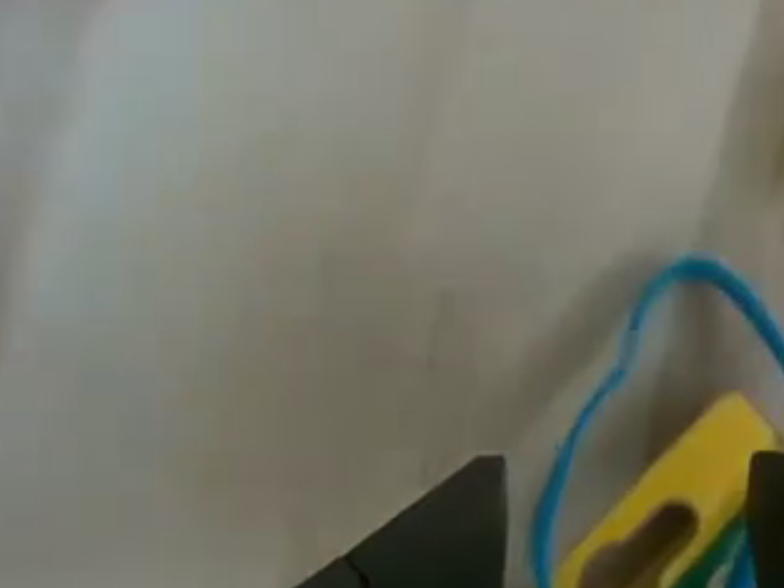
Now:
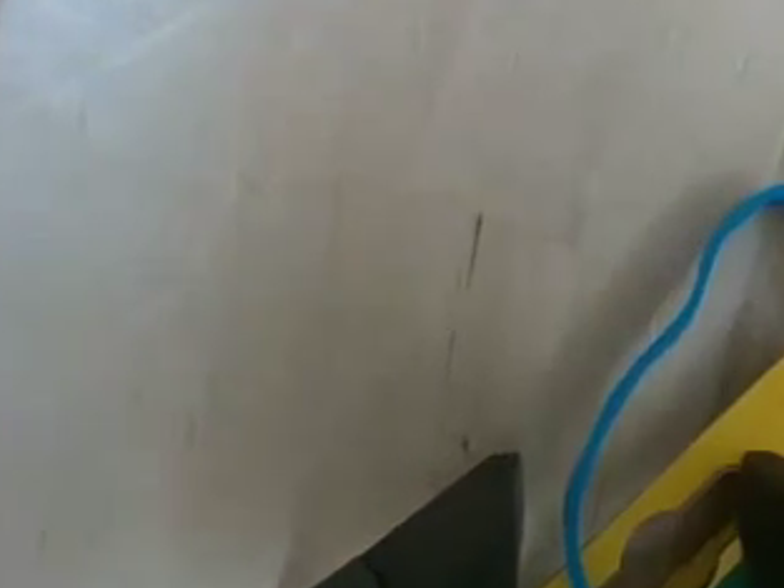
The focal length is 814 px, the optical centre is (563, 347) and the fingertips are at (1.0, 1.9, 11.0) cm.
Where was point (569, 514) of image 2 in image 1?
[536, 543]
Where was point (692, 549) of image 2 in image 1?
[636, 571]
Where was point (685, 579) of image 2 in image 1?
out of view
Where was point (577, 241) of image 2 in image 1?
[528, 300]
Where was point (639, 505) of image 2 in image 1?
[594, 537]
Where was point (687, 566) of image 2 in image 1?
[632, 586]
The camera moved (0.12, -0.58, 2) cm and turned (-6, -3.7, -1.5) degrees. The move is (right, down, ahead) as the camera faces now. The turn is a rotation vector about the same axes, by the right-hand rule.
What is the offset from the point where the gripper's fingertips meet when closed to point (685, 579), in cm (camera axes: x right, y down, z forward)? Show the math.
Same point in image 1: out of view, so can't triangulate
Estimated depth ≈ 10.5 cm
Right of the camera = (x - centre x) × depth / focal length = (685 - 563) × 10.5 / 814 = 1.6 cm
Down from the camera = (y - centre y) × depth / focal length = (579 - 347) × 10.5 / 814 = 3.0 cm
Offset = (right, down, depth) - fingertips = (1.6, 3.0, 10.5) - (1.0, 1.9, 11.0) = (0.6, 1.1, -0.5) cm
Between the fingers? yes
